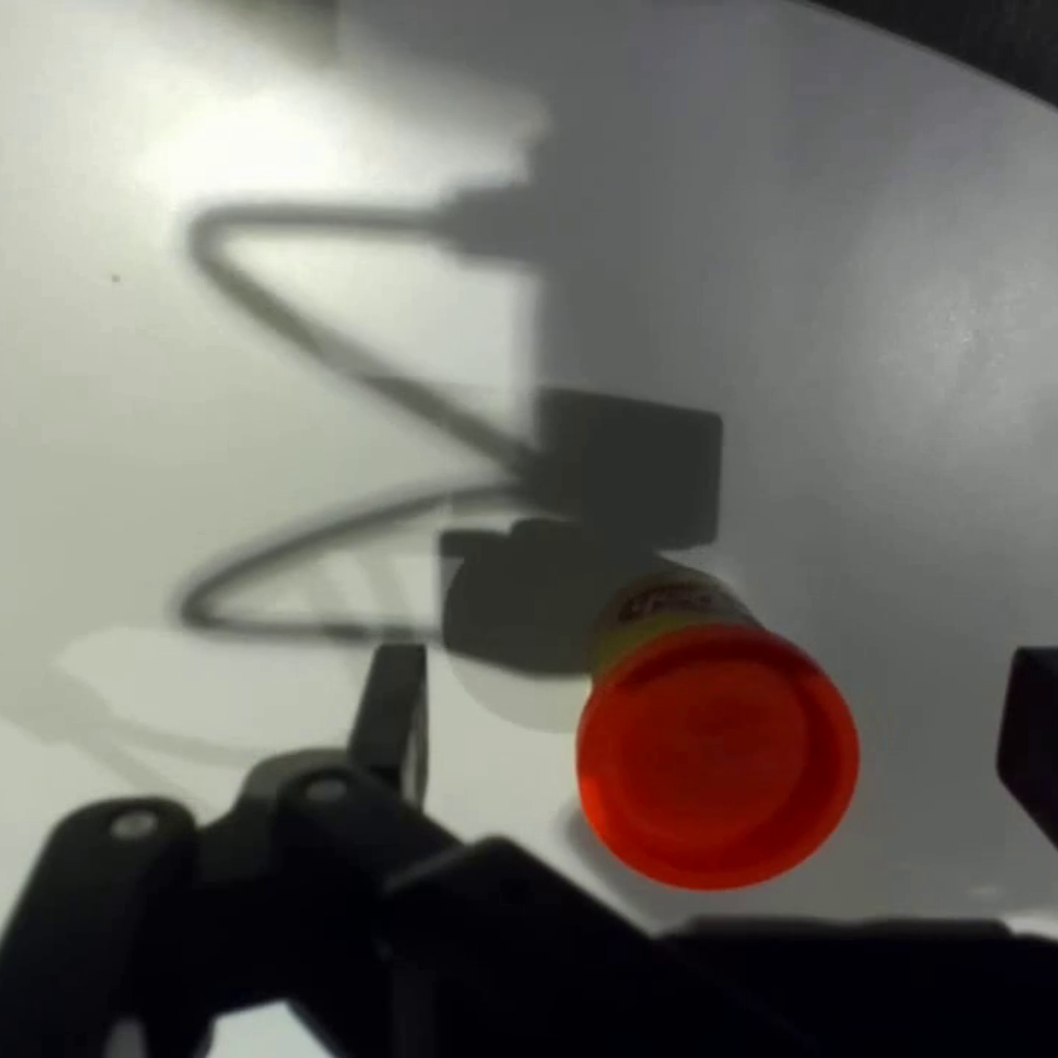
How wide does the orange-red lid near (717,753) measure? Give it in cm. 5.3
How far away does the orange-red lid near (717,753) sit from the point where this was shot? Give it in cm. 20.2
